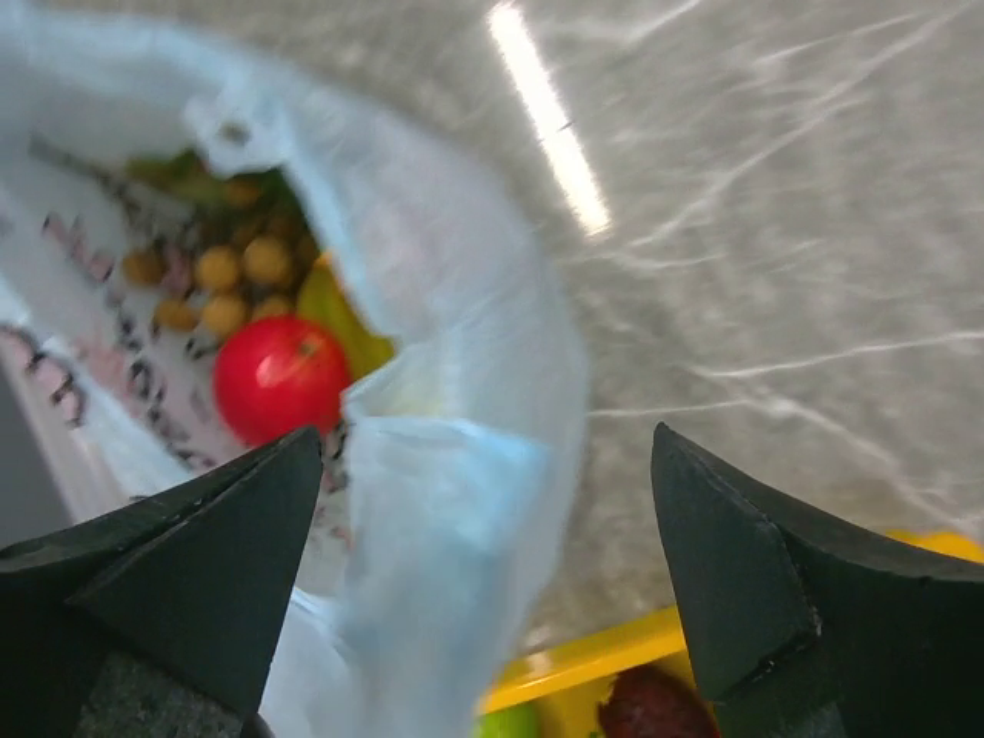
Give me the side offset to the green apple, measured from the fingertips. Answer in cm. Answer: Right by 1.0 centimeters
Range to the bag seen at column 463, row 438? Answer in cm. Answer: Around 20.9 centimeters
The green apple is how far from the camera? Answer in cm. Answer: Around 39.7 centimeters
